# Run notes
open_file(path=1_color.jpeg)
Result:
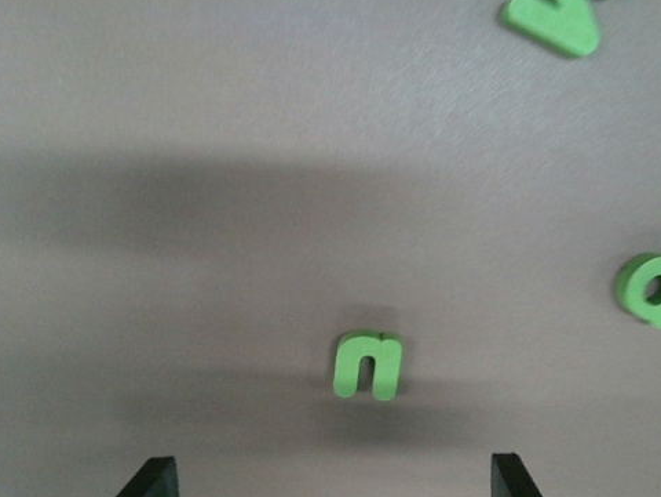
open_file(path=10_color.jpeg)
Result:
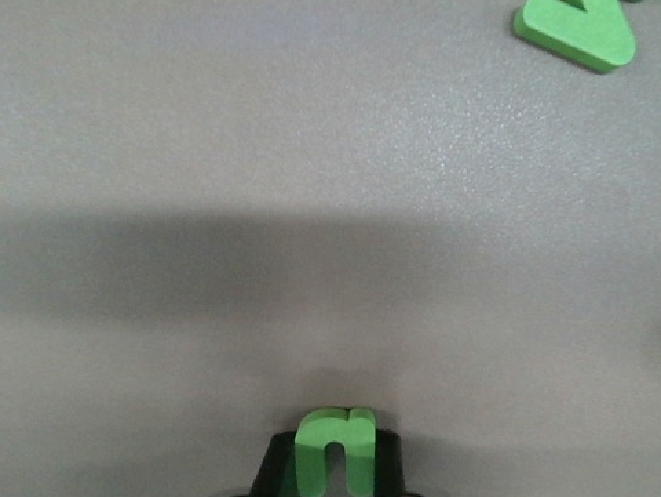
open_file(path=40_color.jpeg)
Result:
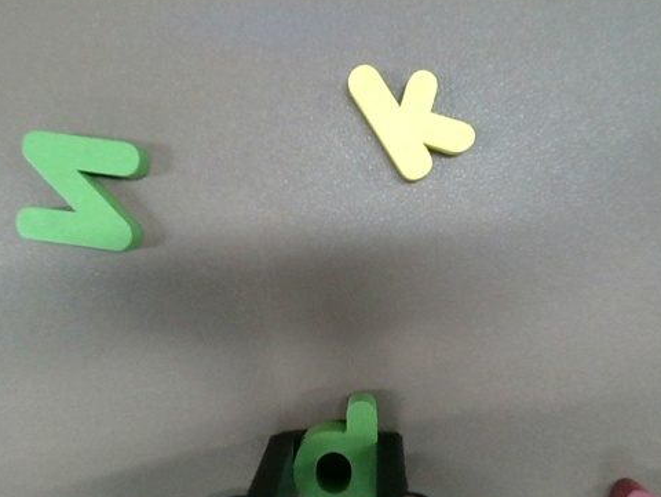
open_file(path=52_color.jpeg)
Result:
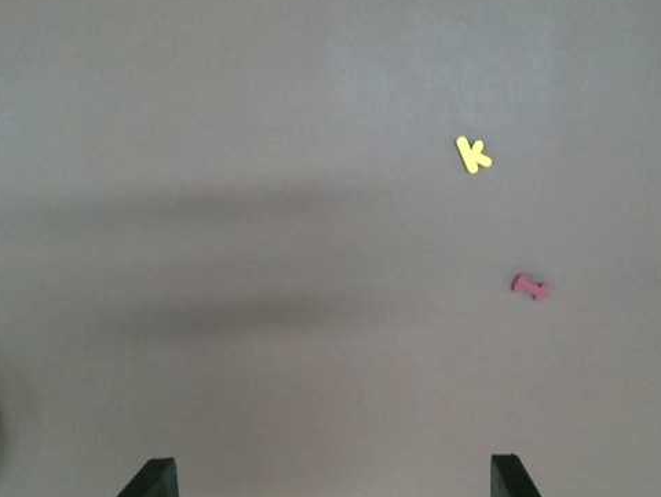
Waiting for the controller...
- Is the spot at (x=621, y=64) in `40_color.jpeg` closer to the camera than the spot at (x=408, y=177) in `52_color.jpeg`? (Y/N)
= Y.
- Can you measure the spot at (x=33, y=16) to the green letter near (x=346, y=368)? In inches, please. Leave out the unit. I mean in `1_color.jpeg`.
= 6.0
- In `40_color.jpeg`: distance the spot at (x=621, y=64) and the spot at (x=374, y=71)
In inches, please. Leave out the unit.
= 2.7
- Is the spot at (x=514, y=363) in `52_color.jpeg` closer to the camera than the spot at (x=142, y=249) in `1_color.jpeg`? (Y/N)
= N.
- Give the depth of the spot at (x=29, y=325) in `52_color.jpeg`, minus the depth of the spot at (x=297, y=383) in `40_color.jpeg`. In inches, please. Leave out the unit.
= 14.5
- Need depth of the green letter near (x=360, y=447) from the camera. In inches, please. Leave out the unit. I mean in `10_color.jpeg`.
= 5.6
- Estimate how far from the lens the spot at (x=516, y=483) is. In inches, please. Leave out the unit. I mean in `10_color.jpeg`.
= 6.0
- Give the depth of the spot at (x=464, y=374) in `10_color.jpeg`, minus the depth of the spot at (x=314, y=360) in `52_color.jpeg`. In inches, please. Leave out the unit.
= -14.4
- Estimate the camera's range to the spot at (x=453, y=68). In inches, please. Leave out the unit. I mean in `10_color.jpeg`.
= 5.7
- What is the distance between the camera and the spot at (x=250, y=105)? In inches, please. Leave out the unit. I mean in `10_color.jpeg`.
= 5.8
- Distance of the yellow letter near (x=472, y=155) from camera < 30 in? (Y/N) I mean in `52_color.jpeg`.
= Y.
